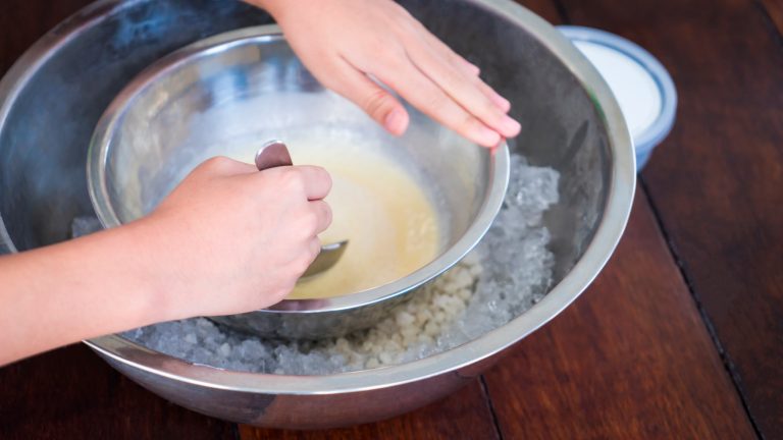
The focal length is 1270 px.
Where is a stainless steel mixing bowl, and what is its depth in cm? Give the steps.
Pixel: (290, 110)
Edges: (112, 104), (488, 226)
Size in the image = sqrt((488 - 112)^2 + (226 - 104)^2) = 395 px
True size: about 25.2 cm
Depth = focal length * true size / size in the image = 1270 * 25.2 / 395 = 81.0 cm
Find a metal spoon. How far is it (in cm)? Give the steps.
Pixel: (283, 159)
Edges: (266, 143), (330, 267)
Size in the image = sqrt((330 - 266)^2 + (267 - 143)^2) = 140 px
True size: about 7.6 cm
Depth = focal length * true size / size in the image = 1270 * 7.6 / 140 = 68.9 cm
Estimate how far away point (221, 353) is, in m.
0.705
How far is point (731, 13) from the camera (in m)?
0.975
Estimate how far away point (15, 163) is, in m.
0.748
